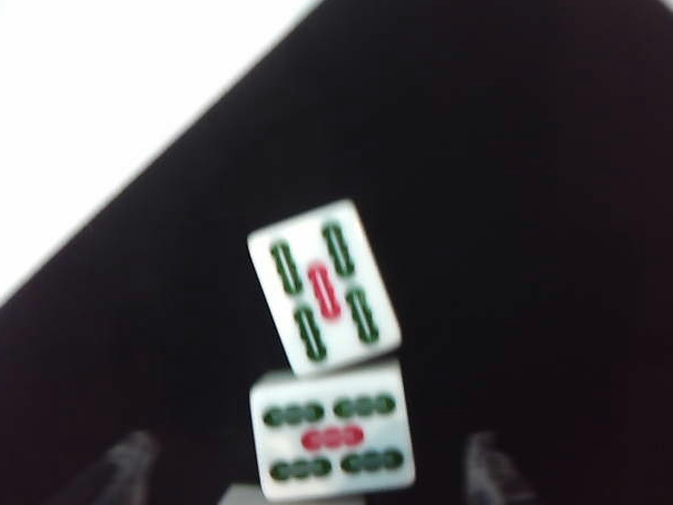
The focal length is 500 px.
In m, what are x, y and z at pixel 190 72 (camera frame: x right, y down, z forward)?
(-0.049, -0.060, 0.173)

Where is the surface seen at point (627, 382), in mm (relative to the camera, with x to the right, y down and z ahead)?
(89, 40, 152)

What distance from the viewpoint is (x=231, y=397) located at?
0.165 m

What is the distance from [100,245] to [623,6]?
0.185 metres

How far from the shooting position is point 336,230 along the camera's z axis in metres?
0.141

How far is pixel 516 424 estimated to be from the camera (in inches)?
6.12

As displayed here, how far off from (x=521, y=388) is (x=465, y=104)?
9.1 centimetres

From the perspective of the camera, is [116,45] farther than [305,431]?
Yes

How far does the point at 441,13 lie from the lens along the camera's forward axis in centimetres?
16.3

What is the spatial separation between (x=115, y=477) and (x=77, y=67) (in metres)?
0.145

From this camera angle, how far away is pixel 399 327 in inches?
6.30

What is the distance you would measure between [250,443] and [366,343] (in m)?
0.057

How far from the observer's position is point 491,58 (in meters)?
0.160

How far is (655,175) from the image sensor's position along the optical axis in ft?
0.503

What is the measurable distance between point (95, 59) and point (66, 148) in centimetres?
3.2

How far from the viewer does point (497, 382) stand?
0.513ft

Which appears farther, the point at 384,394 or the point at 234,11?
the point at 234,11

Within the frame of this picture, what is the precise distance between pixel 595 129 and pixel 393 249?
0.073 m

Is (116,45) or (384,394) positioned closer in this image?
(384,394)

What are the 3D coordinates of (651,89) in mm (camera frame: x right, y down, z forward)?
(98, -51, 155)

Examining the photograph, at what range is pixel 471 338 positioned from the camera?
0.517ft
